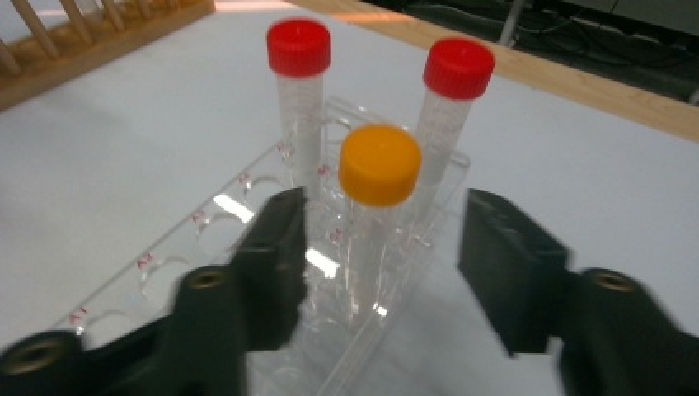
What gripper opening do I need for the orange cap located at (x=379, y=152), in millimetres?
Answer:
20
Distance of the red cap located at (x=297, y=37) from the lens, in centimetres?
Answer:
11.2
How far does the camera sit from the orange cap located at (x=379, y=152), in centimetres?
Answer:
8.9
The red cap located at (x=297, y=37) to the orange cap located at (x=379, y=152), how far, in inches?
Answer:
2.0
